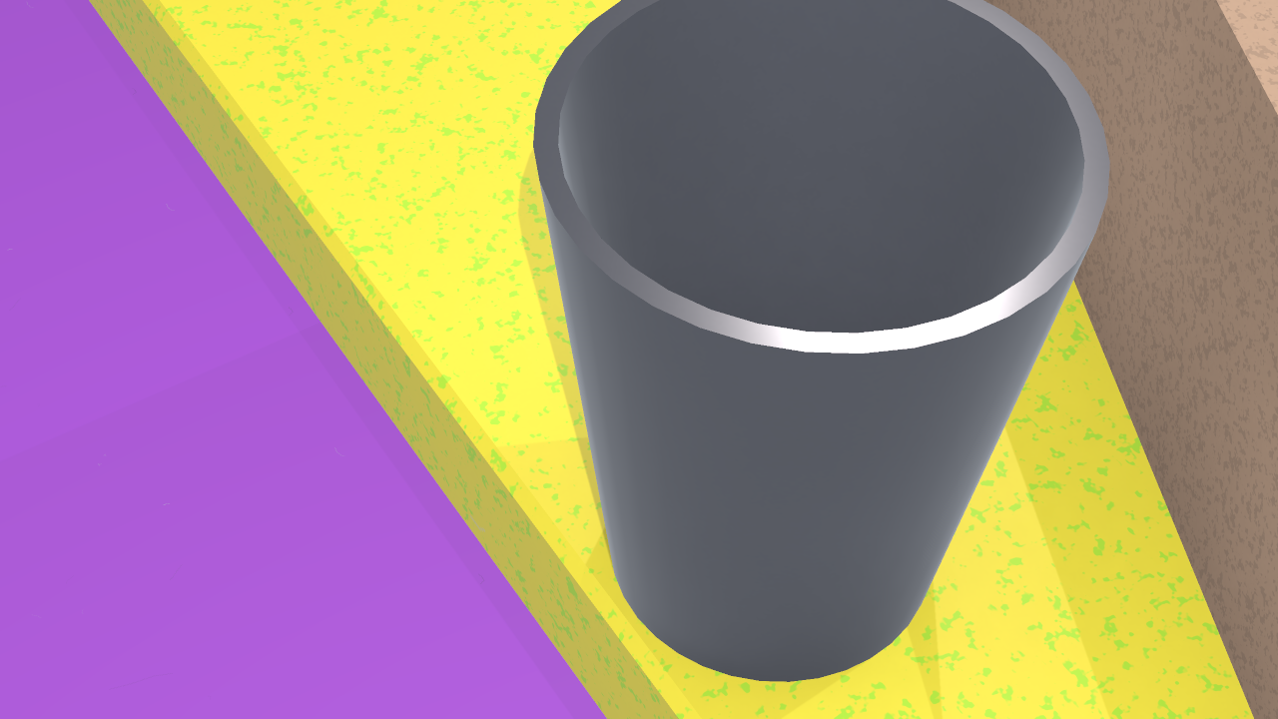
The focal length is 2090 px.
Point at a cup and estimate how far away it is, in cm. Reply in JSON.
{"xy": [805, 224], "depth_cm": 29.8}
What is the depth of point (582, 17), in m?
0.391
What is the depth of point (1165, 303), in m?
0.310
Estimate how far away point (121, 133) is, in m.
1.259
